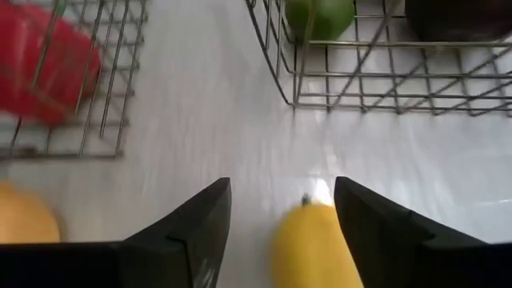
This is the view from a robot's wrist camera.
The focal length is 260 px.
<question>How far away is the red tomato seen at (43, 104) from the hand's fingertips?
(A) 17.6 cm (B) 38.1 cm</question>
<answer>(A)</answer>
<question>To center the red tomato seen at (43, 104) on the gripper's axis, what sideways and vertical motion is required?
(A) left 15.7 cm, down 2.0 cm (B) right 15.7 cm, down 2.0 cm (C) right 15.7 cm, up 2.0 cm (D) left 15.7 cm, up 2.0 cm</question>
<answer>(D)</answer>
